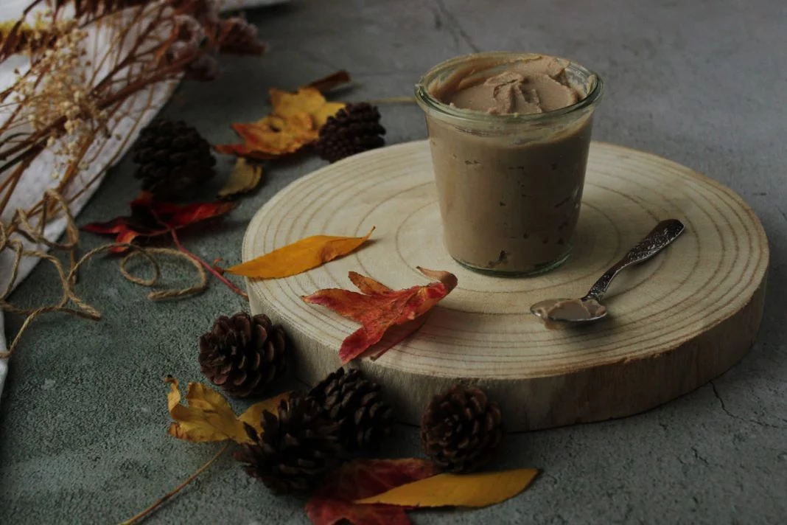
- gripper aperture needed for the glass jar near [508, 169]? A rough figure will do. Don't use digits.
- sixty-five millimetres
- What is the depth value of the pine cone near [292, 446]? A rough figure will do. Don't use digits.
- five hundred forty-six millimetres
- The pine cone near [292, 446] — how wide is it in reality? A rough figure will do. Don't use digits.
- thirty-eight millimetres
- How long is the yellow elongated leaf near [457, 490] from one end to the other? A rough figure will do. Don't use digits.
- seventy-three millimetres
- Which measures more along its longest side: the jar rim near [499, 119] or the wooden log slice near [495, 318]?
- the wooden log slice
